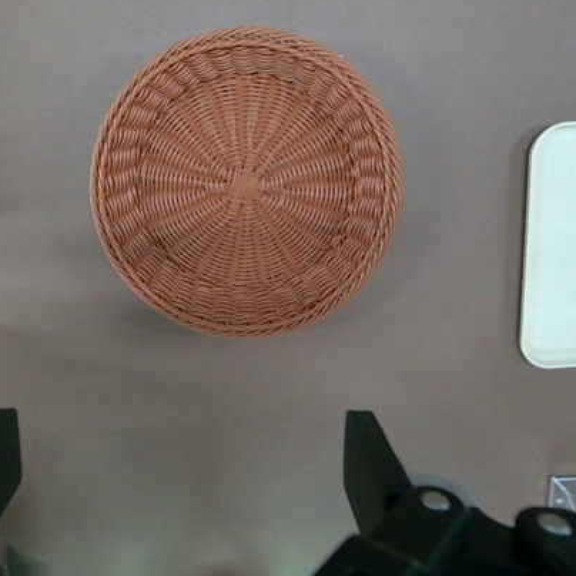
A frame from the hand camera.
Input: fingers -> the empty basket at column 247, row 183: lateral, vertical, depth? Use metres. Reply in plain English.
Output: 0.034 metres right, 0.044 metres up and 0.411 metres forward, relative to the hand.
